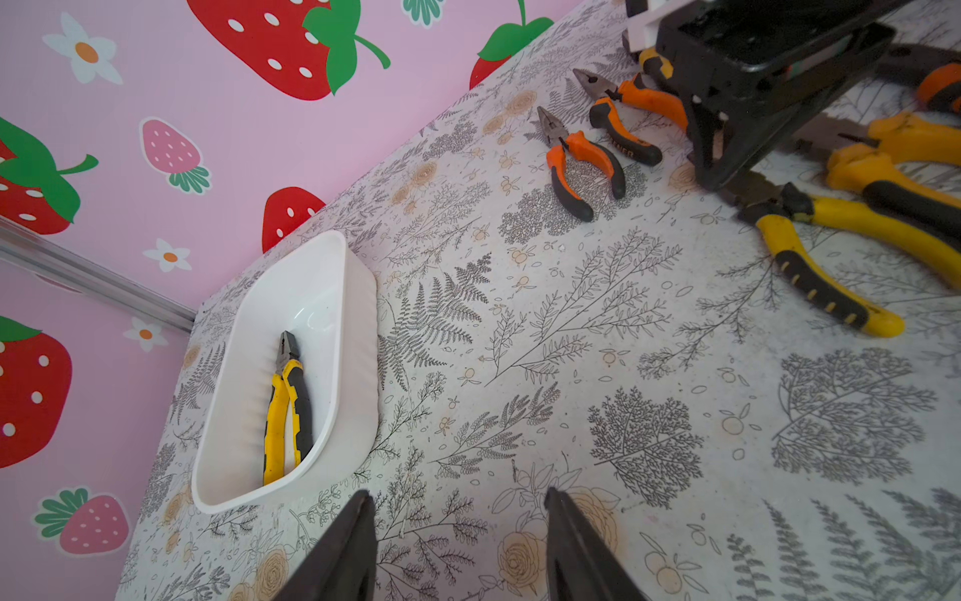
### If the yellow-handled pliers at 288,386 were turned to face the yellow-and-black pliers at 772,205, would it be facing to the right or left in the photo?
right

### In image pixel coordinates, with x growing rightward, does the yellow-handled pliers at 288,386 have a smaller x value than the yellow-and-black pliers at 772,205?
yes

